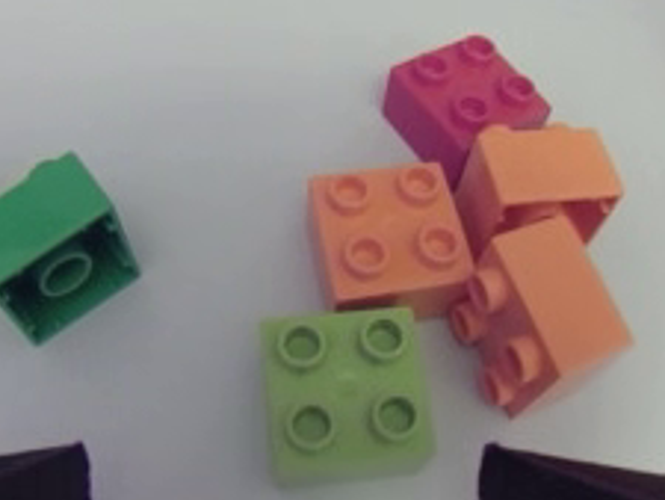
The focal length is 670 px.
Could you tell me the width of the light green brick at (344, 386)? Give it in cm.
3.1cm
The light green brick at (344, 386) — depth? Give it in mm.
129mm
